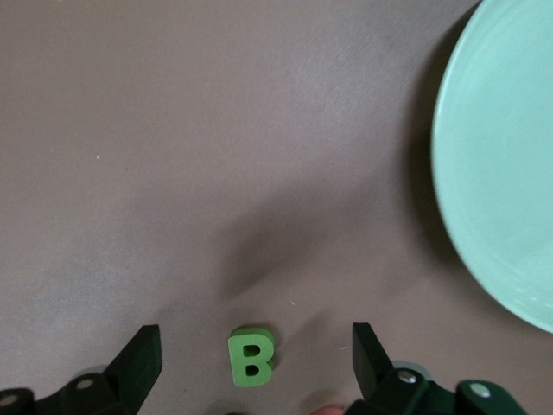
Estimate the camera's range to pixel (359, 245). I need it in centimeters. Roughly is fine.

18 cm

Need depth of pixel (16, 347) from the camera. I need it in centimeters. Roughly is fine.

19 cm

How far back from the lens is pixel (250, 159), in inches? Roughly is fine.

7 in

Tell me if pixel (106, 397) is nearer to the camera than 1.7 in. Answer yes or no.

no

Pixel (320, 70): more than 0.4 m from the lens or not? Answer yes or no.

no

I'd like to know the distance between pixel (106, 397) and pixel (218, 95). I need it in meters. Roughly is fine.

0.14 m

